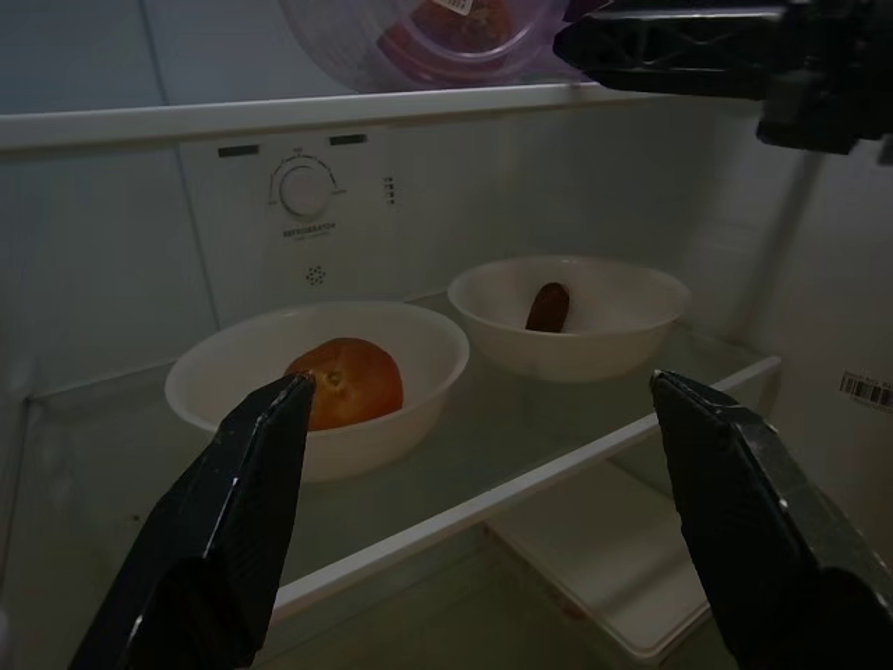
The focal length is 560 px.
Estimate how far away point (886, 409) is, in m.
0.33
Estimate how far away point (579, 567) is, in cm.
45.7
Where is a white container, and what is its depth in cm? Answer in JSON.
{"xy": [624, 306], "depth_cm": 41.2}
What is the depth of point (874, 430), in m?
0.34
